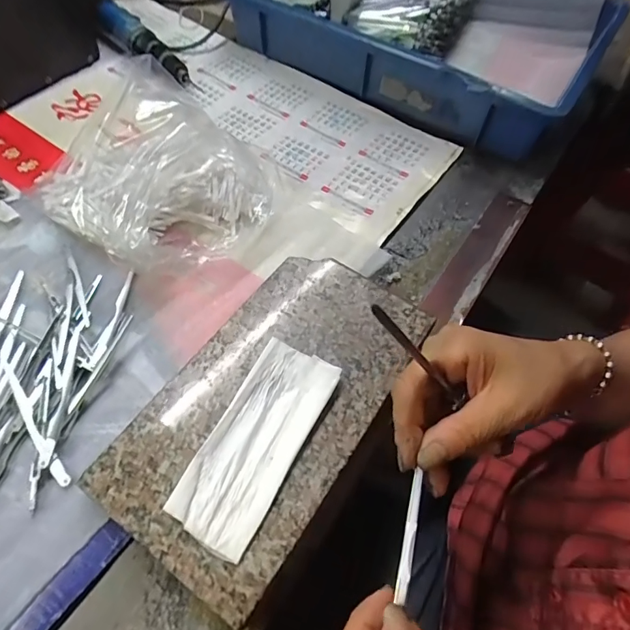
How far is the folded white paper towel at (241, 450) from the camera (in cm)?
29.2
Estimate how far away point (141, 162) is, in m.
0.37
